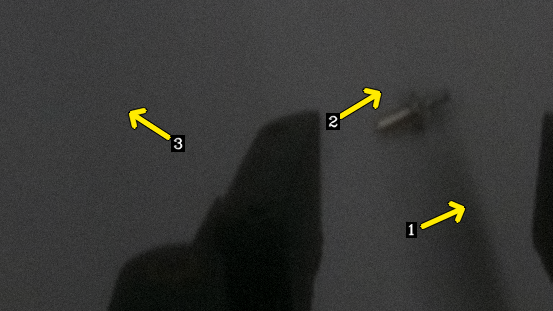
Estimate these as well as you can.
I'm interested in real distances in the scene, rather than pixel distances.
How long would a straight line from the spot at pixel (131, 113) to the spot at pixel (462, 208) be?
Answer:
Close to 0.080 meters.
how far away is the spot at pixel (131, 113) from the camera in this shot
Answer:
That's 0.154 meters.
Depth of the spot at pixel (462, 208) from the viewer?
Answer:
0.138 meters or so.
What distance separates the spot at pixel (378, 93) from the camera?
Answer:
Maybe 0.144 meters.
